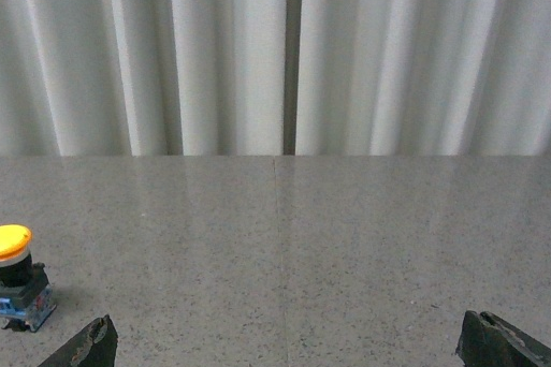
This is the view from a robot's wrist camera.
To be level with the yellow cap, the gripper must still advance 17.4 centimeters.
The side offset from the fingertips to the yellow cap works out to 17.5 centimeters to the left.
